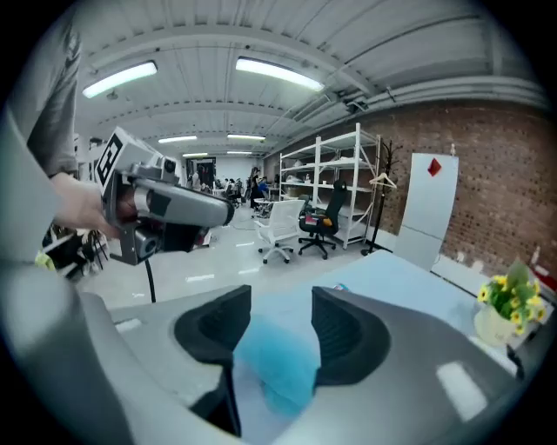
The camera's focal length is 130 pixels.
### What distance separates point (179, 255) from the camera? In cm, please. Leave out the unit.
177

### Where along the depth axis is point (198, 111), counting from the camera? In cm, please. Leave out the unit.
237

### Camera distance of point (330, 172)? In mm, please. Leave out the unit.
3017

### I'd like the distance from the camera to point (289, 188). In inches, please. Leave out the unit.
153

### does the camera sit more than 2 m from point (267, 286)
no

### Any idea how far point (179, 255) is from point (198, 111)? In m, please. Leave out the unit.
3.37

